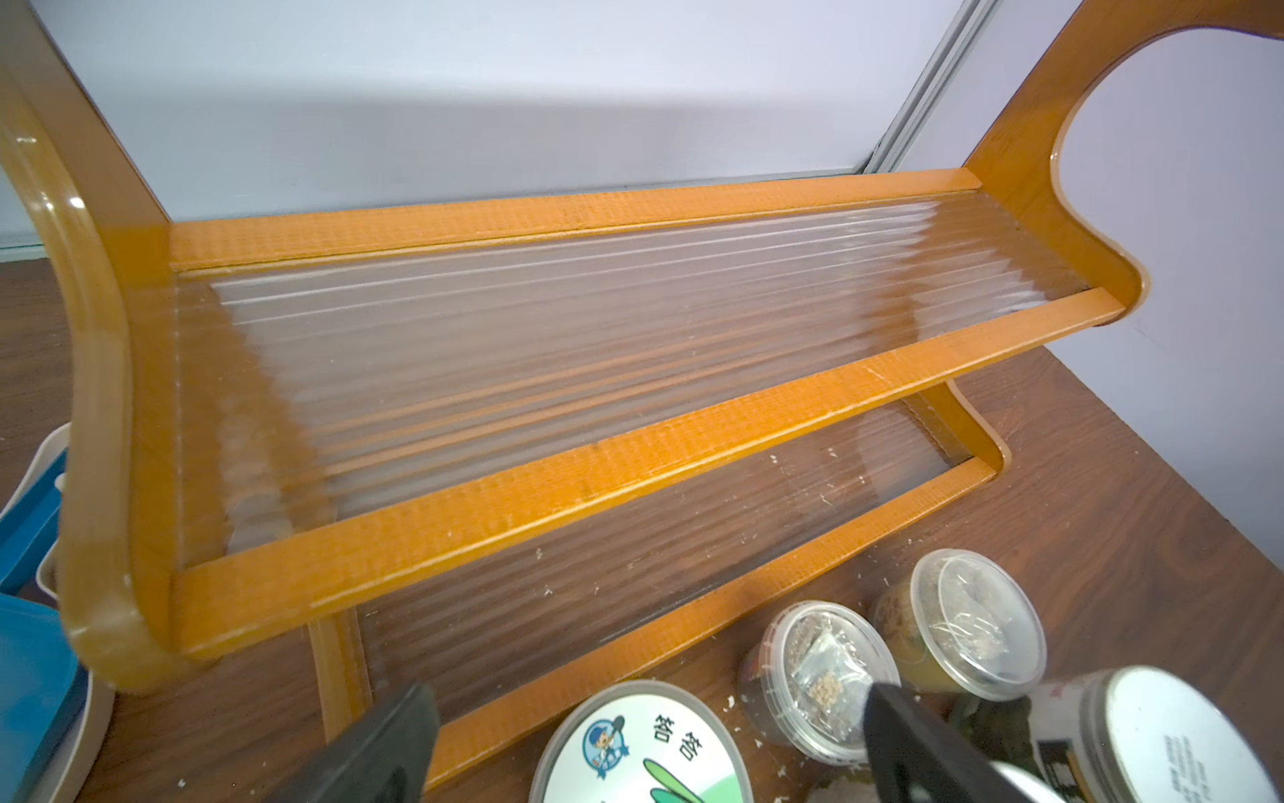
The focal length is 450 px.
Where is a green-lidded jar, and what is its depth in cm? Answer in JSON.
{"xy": [647, 757], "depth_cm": 16.8}
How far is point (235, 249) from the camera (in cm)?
16.2
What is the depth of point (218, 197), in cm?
38.3
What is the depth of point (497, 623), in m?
0.258
